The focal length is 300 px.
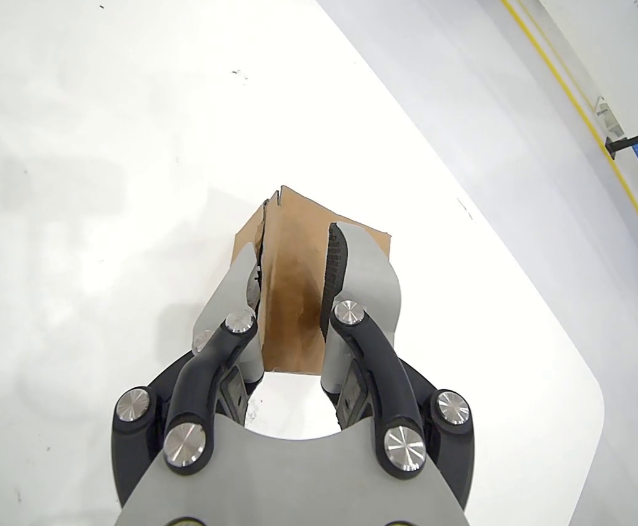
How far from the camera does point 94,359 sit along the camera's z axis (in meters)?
0.176

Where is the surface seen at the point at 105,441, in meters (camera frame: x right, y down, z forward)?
(-0.130, 0.108, 0.174)

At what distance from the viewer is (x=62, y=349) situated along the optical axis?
0.169 m

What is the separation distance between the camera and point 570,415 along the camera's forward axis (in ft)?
1.186

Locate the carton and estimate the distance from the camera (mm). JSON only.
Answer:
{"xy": [290, 301], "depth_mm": 117}

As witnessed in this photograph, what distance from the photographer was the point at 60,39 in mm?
183

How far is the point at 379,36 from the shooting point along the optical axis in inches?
47.93

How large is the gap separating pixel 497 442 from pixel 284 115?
0.379 meters

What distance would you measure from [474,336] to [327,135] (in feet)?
0.815

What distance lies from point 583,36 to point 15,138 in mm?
2751

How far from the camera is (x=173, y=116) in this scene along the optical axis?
211mm

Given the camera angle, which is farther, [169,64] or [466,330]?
[466,330]

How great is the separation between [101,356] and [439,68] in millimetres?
1676

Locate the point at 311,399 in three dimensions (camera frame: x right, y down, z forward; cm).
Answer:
(-1.0, 10.5, 23.1)

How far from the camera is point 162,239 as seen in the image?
199mm

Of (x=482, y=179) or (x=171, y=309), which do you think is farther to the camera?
(x=482, y=179)

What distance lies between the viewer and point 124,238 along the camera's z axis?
190mm

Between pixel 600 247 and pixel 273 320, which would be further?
pixel 600 247
